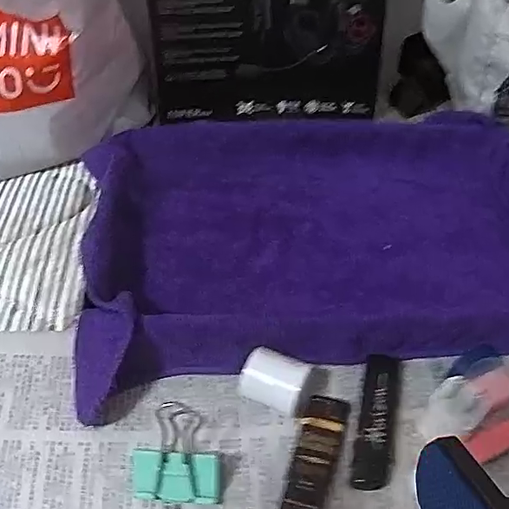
To move the black tube seen at 378,419 away from the middle of the image, do I slide it left or right? -> right
Suppose the image is mirrored across its horizontal midline. Is the mint binder clips then right or left of centre? -> left
If the robot collected items in top-down order as shown in the photo, which of the dark gold-trimmed tube seen at 309,464 or the white roll would be collected earlier? -> the white roll
Would the horizontal pixel coordinate of the centre be larger than that of the black tube seen at 378,419? -> no
Were the mint binder clips and the dark gold-trimmed tube seen at 309,464 swapped, would the camera then see the dark gold-trimmed tube seen at 309,464 to the left or right of the mint binder clips? -> left
Pulling a blind down over this picture from the top, which disappears first: the white roll or the mint binder clips? -> the white roll
